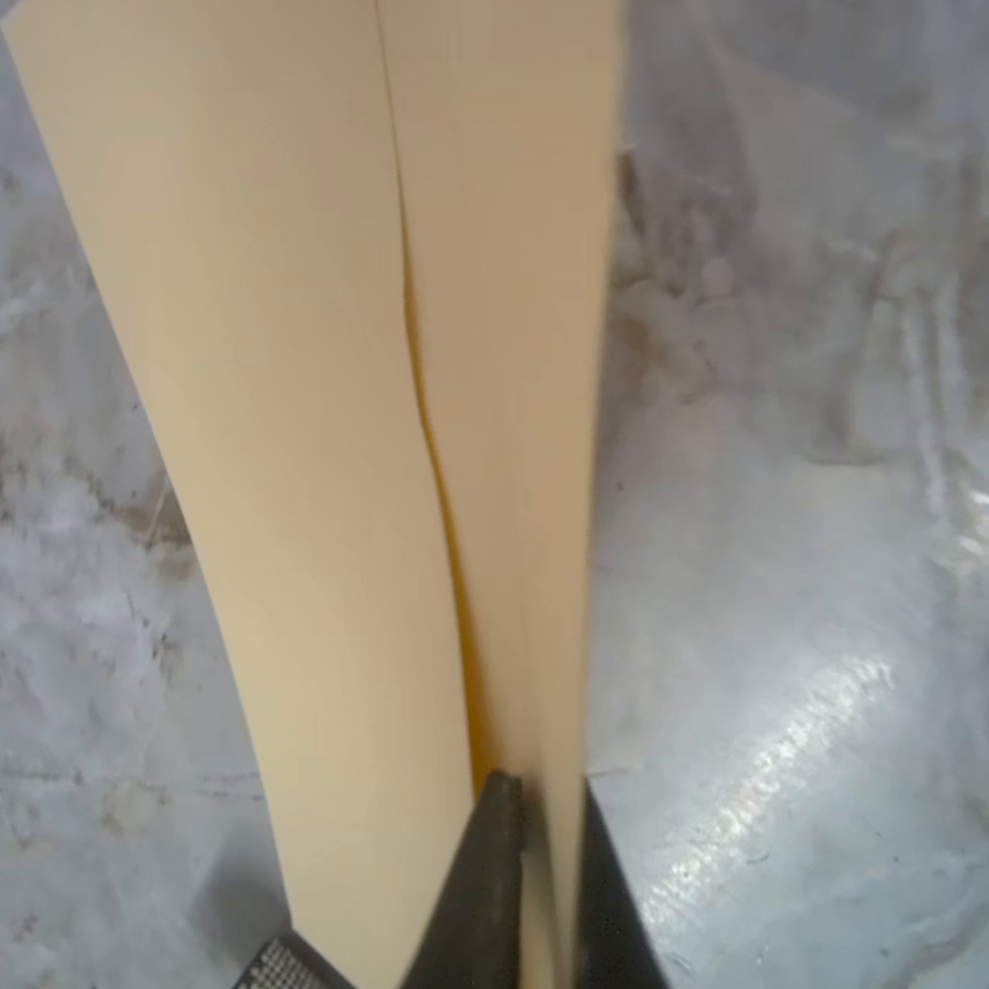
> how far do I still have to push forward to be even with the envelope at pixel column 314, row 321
7.6 cm.
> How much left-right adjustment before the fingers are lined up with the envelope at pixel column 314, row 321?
Left: 5.2 cm.
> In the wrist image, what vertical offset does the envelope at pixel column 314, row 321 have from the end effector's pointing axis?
Up: 4.7 cm.
